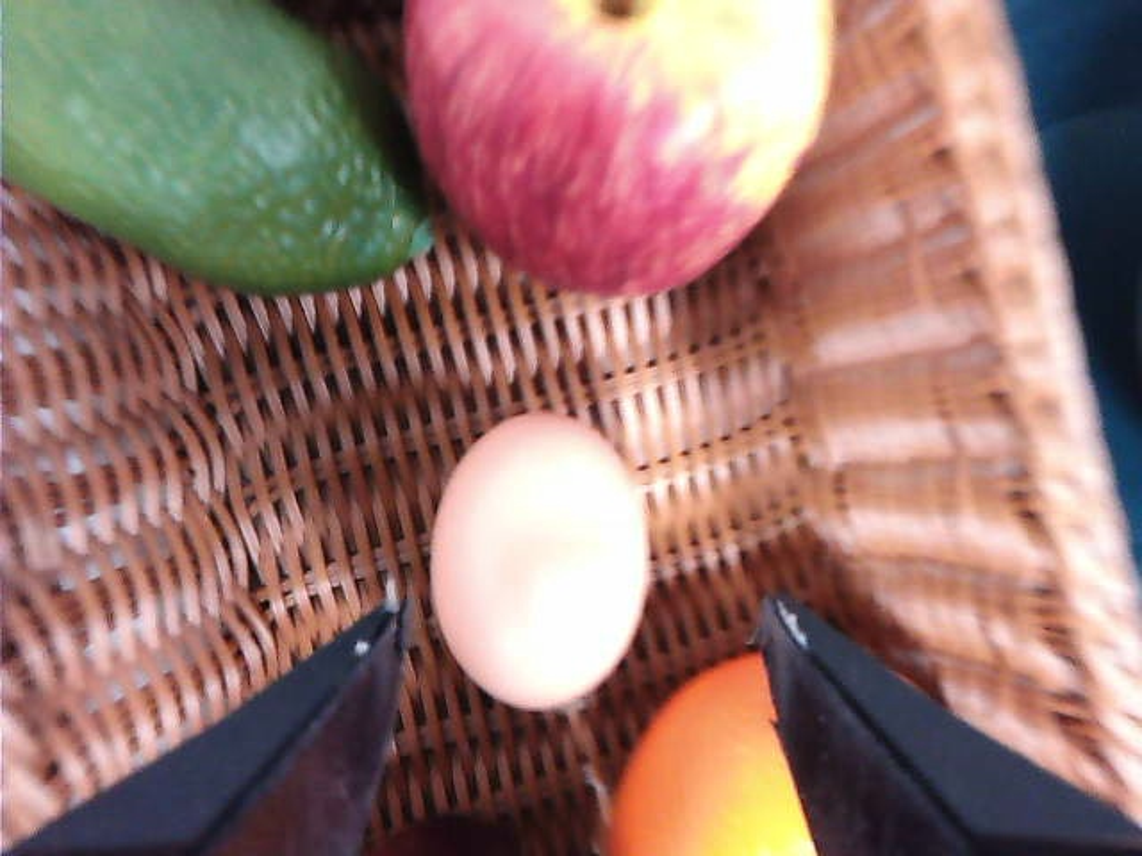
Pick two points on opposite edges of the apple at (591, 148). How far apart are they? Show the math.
True span ≈ 6.5 cm
Edge pixels: (420, 148), (810, 148)
Span in pixels = 810 - 420 = 390 px
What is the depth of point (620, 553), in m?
0.15
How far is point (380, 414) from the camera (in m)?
0.19
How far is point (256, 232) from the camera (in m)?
0.14
